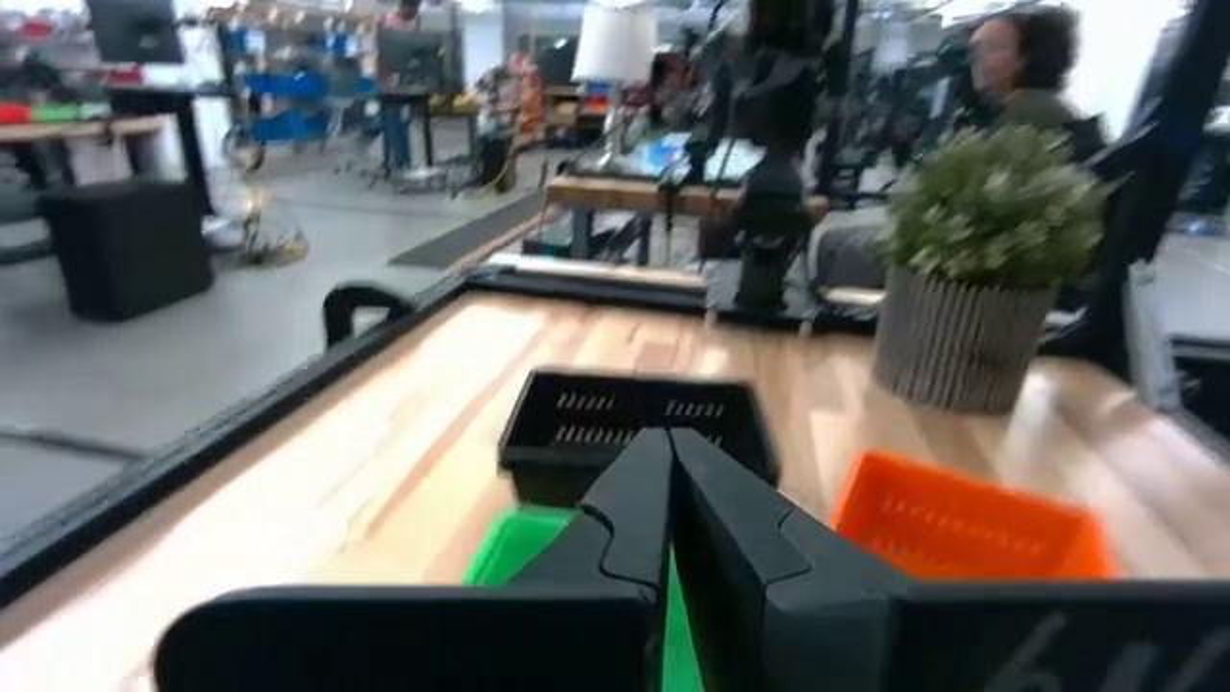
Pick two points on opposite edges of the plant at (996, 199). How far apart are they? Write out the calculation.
True size ≈ 13.2 cm
Edge pixels: (982, 285), (1008, 127)
Size in pixels = √((1008 - 982)² + (285 - 127)²) = 160 px
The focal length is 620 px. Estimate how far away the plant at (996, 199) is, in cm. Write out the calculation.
Depth = focal length · true size / size in pixels = 620 · 13.2 / 160 = 51.1 cm
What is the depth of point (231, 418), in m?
0.450
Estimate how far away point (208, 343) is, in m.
2.624
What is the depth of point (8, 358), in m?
2.391
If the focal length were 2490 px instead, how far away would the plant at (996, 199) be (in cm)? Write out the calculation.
Depth = focal length · true size / size in pixels = 2490 · 13.2 / 160 = 205.4 cm
